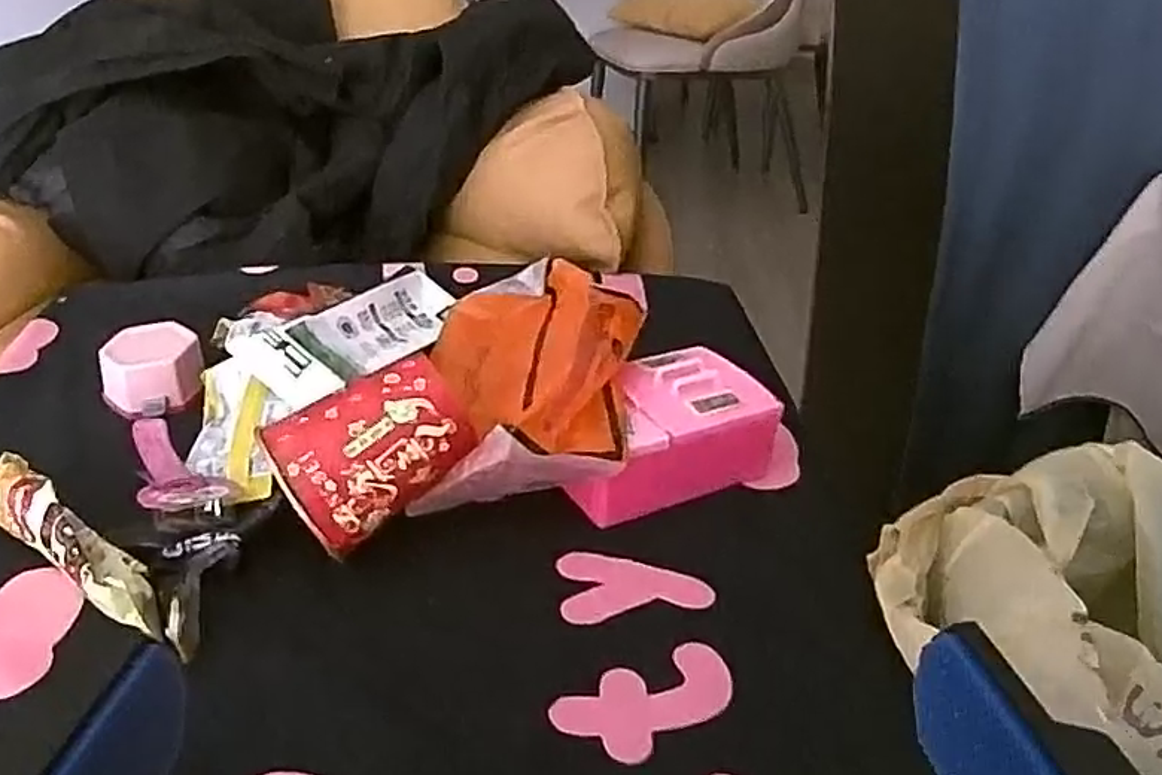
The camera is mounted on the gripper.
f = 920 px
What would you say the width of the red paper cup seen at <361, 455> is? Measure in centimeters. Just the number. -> 5.7
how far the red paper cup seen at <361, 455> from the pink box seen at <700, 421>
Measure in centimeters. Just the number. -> 16.7
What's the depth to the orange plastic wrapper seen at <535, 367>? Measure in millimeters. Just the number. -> 445
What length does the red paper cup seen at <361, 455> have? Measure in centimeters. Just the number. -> 8.5
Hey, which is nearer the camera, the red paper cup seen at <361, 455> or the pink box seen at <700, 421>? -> red paper cup
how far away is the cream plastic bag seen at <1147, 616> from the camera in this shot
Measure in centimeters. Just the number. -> 39.3
